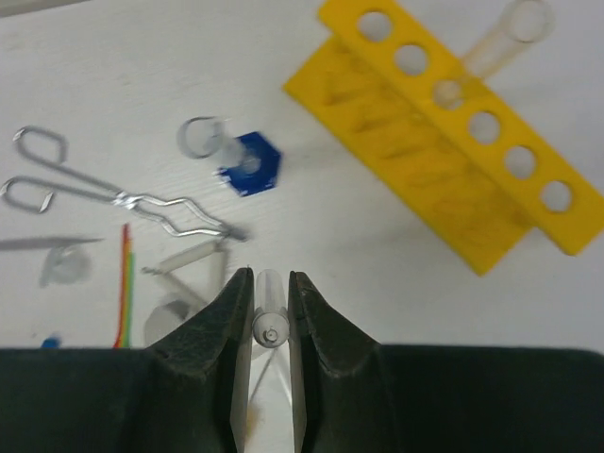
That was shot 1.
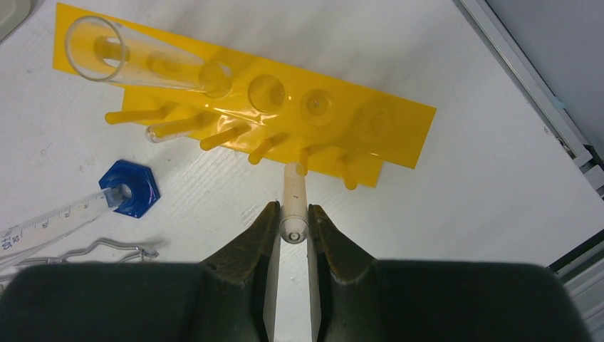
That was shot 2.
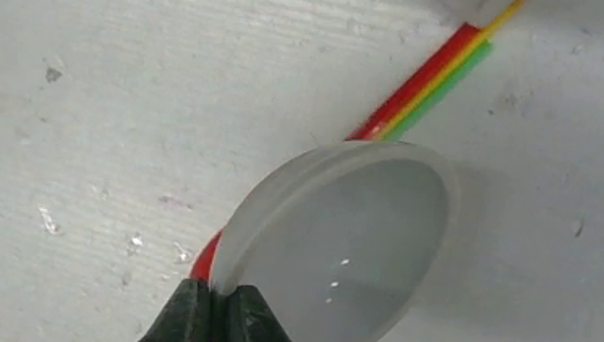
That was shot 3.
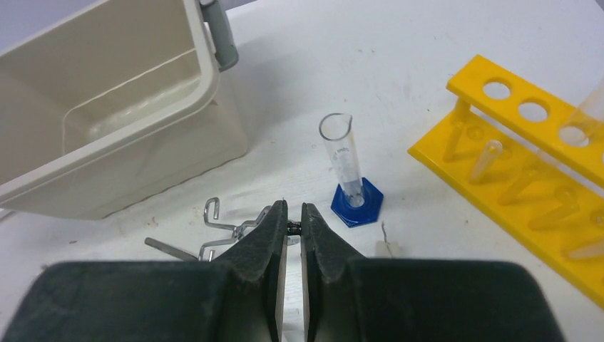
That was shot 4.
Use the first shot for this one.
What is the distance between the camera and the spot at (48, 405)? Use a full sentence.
The scene depth at the spot at (48, 405) is 2.9 cm.

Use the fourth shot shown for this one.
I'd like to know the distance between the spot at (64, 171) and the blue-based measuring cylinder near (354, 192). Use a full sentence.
The 3D distance between the spot at (64, 171) and the blue-based measuring cylinder near (354, 192) comes to 26.8 cm.

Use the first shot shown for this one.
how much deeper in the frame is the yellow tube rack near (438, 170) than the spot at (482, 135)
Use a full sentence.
Along the optical axis, the yellow tube rack near (438, 170) is offset behind the spot at (482, 135) by 6.5 cm.

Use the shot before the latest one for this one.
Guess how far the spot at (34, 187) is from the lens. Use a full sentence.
The camera sees the spot at (34, 187) at a depth of 22.4 cm.

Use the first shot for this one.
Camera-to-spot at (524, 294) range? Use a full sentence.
The spot at (524, 294) appears at a camera distance of 36.4 cm.

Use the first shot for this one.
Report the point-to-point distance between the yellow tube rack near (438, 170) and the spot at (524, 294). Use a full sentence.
The direct distance between the yellow tube rack near (438, 170) and the spot at (524, 294) works out to 13.6 cm.

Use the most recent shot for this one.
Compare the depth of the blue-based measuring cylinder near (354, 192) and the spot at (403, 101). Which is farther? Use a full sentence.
Between the blue-based measuring cylinder near (354, 192) and the spot at (403, 101), the one lying at greater depth is the spot at (403, 101).

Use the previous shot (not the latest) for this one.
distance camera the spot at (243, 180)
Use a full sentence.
The photo places the spot at (243, 180) at a depth of 21.9 cm.

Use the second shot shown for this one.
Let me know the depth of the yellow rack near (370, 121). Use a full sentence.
The camera is separated from the yellow rack near (370, 121) by 18.7 cm.

